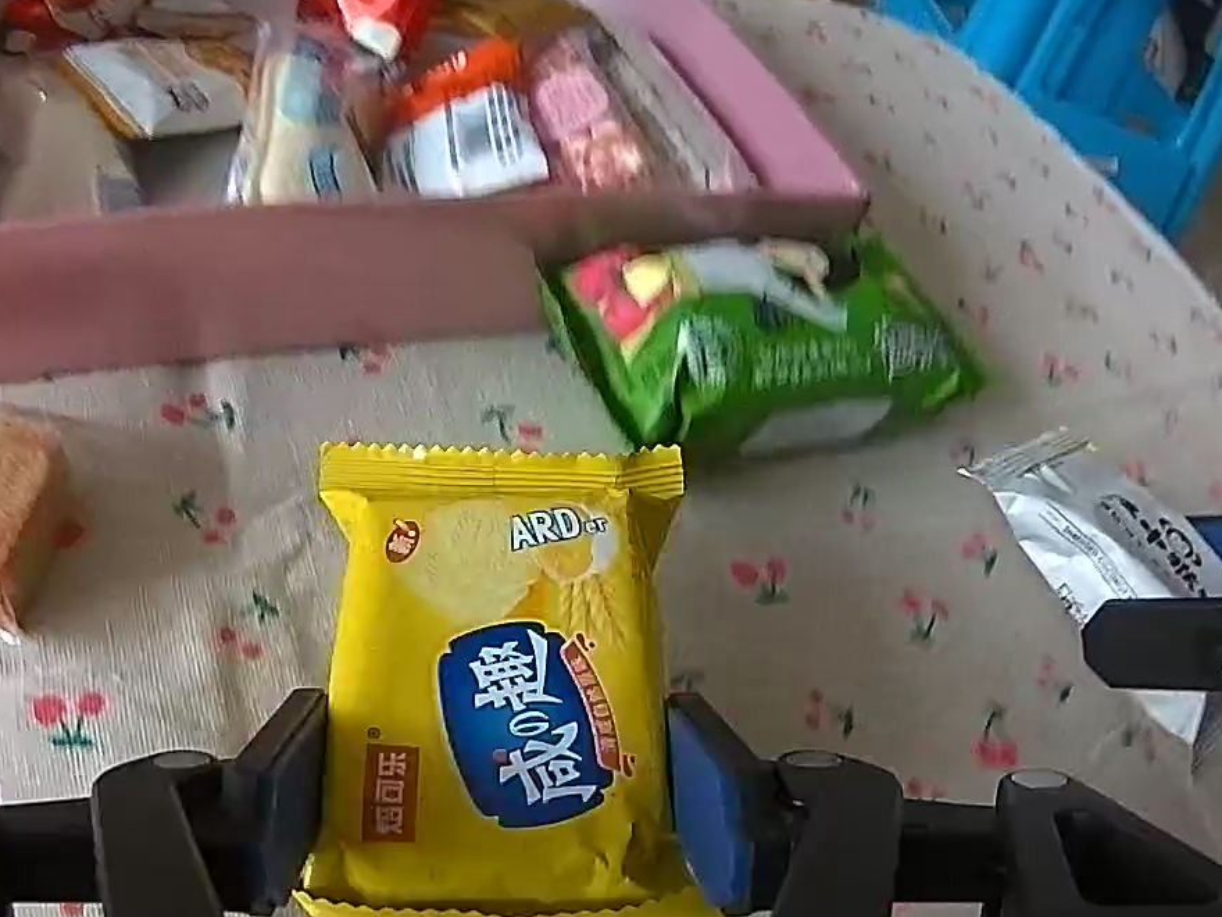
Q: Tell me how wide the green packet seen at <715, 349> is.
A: Roughly 5.1 centimetres
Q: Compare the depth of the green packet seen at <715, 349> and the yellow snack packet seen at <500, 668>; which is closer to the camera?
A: The yellow snack packet
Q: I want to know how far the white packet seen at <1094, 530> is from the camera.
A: Roughly 19.3 centimetres
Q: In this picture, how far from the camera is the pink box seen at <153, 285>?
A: Roughly 21.7 centimetres
